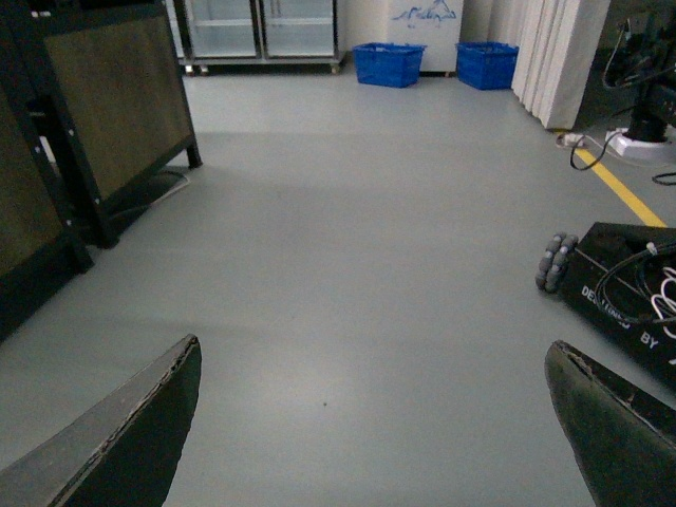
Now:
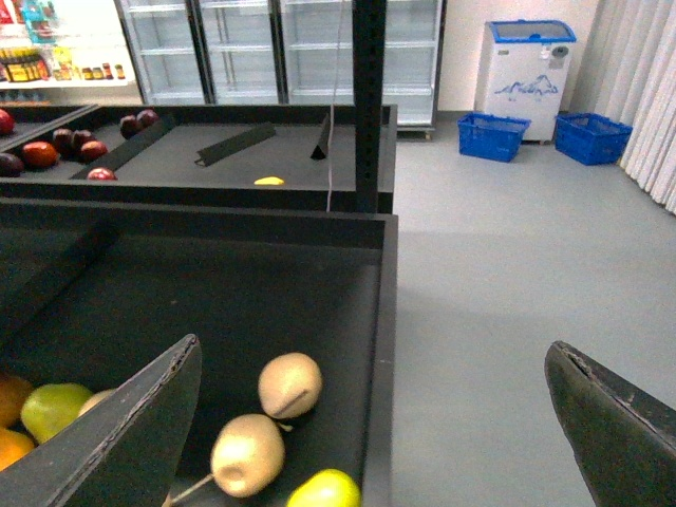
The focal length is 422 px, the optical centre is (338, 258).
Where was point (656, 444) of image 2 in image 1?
on the gripper
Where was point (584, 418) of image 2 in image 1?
on the gripper
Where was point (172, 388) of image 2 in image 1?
on the gripper
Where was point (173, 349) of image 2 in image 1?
on the gripper
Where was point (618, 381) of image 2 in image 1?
on the gripper
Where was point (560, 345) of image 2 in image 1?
on the gripper
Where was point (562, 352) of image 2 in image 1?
on the gripper
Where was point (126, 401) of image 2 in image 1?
on the gripper
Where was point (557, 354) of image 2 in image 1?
on the gripper
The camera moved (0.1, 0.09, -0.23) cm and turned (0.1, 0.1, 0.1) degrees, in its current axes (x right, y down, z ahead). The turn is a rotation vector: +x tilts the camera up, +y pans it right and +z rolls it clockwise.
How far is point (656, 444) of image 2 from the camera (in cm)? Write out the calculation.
Match in image 1: it moves with the camera, so can't triangulate
Depth ≈ 6.9 cm
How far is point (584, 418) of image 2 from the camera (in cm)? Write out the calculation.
Match in image 1: it moves with the camera, so can't triangulate
Depth ≈ 8.6 cm
